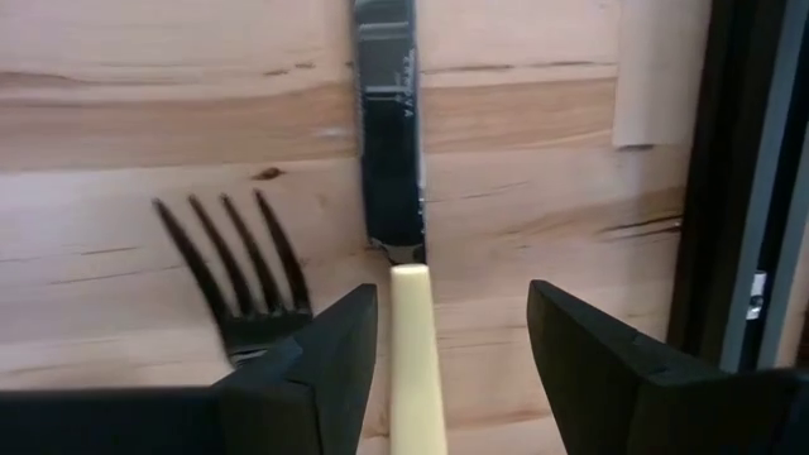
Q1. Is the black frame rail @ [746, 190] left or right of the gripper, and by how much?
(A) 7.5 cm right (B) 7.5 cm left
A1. A

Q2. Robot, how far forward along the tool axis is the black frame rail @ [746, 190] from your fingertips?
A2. 0.5 cm

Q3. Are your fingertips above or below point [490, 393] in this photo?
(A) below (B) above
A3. B

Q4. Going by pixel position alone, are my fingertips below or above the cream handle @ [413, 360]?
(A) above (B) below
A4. A

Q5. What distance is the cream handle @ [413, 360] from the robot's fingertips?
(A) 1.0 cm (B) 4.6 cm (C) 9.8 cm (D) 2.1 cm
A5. D

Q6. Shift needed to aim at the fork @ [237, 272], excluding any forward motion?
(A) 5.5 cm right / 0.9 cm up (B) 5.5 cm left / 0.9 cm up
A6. B

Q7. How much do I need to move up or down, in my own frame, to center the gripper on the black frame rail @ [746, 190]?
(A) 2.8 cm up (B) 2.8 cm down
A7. A

